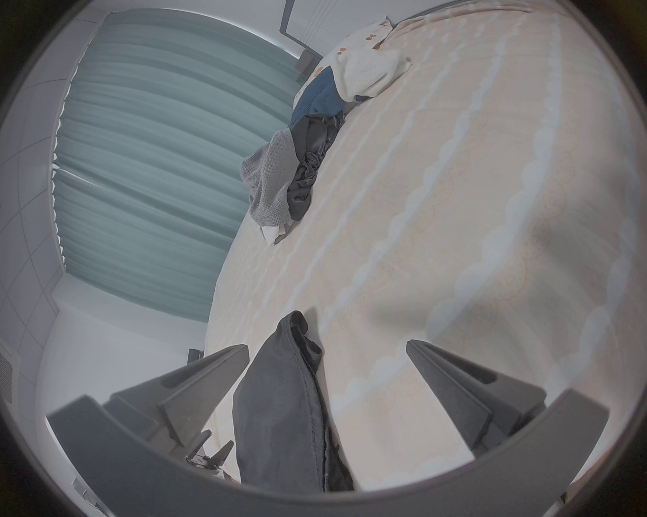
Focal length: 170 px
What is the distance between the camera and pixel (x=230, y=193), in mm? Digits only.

1394

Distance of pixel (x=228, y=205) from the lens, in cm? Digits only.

145.0

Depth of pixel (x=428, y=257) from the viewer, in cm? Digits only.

11.4

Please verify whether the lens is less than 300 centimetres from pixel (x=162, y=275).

yes

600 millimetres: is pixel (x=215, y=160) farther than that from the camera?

yes

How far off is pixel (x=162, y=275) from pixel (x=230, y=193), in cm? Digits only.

135.5

